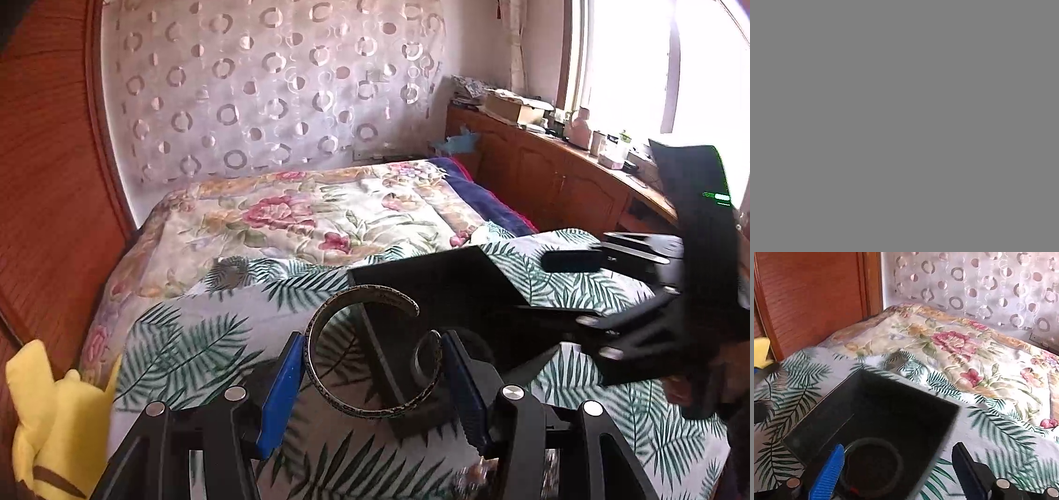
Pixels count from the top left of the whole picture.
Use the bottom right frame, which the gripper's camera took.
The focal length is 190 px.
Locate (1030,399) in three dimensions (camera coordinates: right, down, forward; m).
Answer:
(0.530, 0.082, 0.664)

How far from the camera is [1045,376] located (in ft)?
2.62

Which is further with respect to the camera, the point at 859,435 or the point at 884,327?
the point at 884,327

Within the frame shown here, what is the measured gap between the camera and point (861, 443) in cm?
19.9

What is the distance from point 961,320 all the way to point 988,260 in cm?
86.2

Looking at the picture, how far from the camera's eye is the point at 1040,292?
1303 mm

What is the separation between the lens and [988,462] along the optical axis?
7.23 inches

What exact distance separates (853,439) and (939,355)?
73.2 centimetres

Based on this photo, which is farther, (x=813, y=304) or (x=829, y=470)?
(x=813, y=304)

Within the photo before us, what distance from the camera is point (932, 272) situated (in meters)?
1.78

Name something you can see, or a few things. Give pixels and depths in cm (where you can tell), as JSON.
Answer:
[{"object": "black box", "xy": [826, 424], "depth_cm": 19.3}, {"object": "pale green jade bangle", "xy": [873, 468]}]

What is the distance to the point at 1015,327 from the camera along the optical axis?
1650 millimetres

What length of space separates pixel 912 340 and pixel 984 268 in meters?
1.25

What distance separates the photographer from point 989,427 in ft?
0.73

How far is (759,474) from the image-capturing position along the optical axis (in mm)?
158

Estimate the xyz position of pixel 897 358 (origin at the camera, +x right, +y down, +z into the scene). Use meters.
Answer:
(-0.042, -0.077, 0.833)

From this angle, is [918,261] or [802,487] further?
[918,261]

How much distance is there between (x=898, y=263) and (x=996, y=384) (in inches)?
71.71
